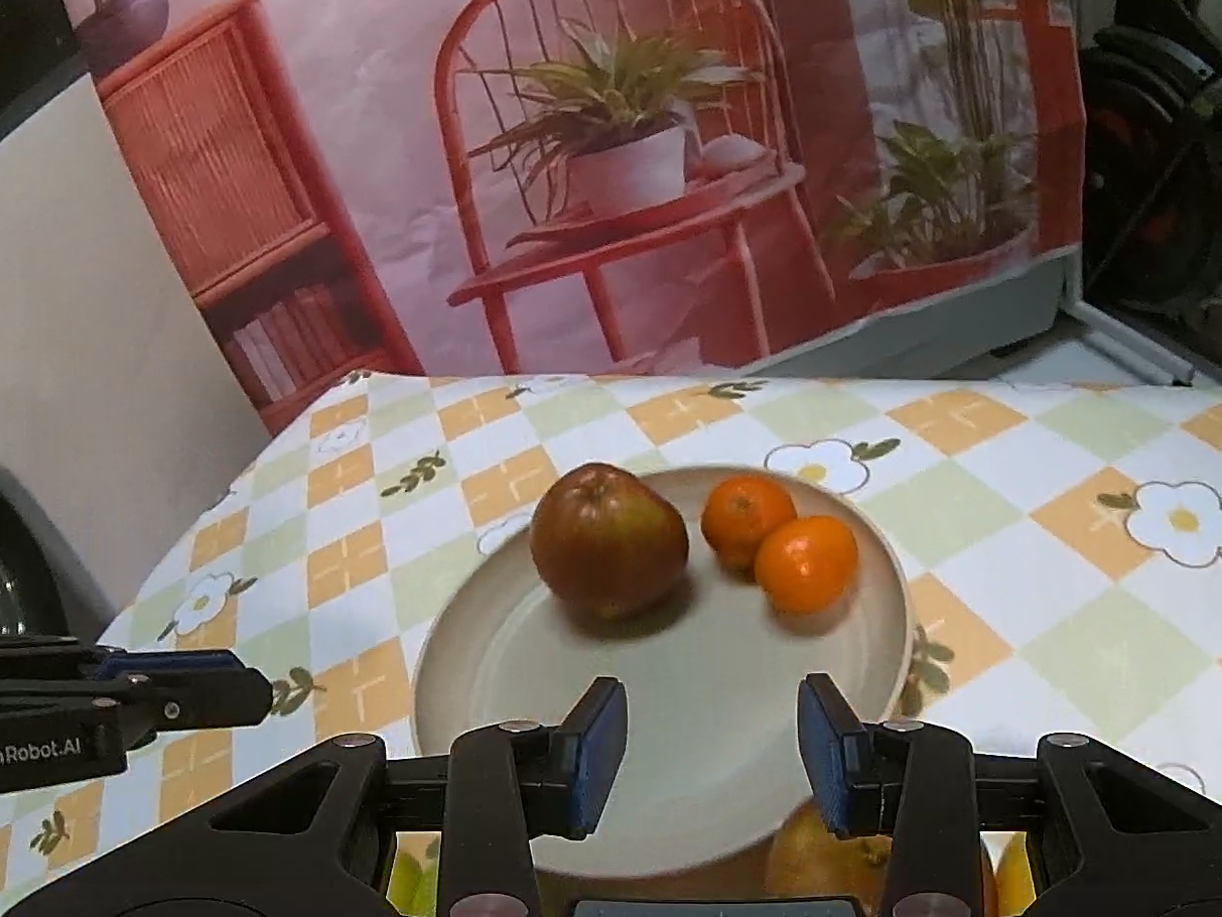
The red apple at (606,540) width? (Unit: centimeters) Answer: 6.2 cm
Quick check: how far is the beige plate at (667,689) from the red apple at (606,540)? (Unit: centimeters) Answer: 6.3 cm
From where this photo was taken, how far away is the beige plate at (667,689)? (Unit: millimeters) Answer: 290 mm
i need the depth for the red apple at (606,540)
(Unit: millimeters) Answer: 293 mm
